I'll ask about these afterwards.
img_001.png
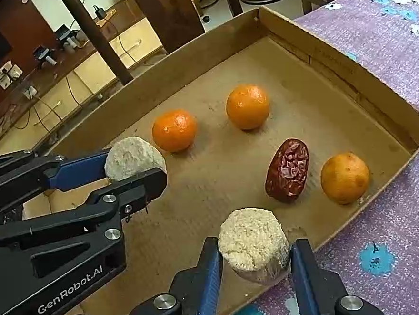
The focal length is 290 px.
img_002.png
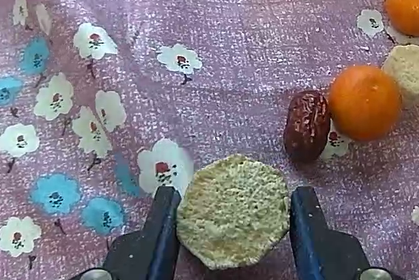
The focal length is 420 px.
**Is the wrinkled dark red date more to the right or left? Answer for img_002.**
right

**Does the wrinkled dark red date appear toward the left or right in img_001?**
right

